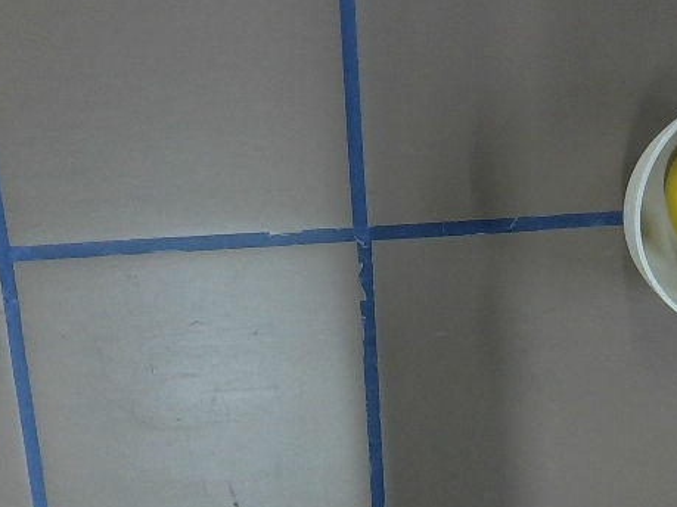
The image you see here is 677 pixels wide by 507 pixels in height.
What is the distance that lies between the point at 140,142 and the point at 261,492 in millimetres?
257

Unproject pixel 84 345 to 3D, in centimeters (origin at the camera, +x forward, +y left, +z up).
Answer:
(47.5, 17.3, -6.3)

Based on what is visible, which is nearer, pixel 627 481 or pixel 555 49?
pixel 555 49

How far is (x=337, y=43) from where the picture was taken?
0.45 m

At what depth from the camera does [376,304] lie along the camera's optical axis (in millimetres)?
472

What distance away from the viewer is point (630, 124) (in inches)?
18.09

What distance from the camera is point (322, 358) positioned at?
477 millimetres

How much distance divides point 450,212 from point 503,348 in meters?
0.10

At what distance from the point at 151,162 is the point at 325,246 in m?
0.13

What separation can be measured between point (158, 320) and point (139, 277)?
0.104 feet

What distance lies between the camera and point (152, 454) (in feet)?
1.59

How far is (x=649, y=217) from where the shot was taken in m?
0.47

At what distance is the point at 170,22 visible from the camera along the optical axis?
45.1 centimetres

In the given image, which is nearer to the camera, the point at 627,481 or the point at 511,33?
the point at 511,33

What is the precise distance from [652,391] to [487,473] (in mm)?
135

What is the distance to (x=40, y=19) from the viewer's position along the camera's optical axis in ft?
1.48

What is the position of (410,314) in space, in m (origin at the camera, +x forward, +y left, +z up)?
(0.473, -0.050, -0.043)

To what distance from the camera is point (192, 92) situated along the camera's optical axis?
45.6 cm

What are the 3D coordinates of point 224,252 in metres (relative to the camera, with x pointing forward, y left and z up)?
(0.468, 0.076, 0.000)

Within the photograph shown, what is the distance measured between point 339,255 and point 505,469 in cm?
19.9
